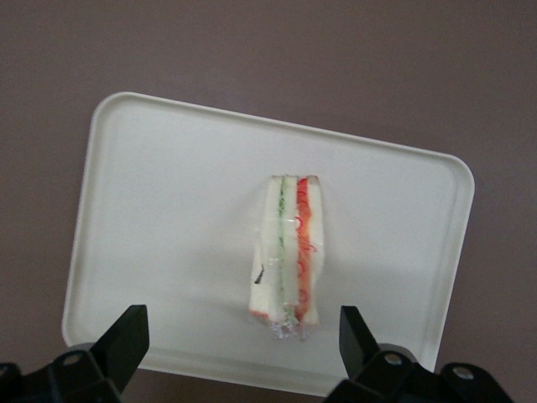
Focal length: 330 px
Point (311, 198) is 3 centimeters above the table.
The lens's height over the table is 32 centimeters.
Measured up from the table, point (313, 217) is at 4 centimeters.
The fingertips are 16 centimeters off the table.
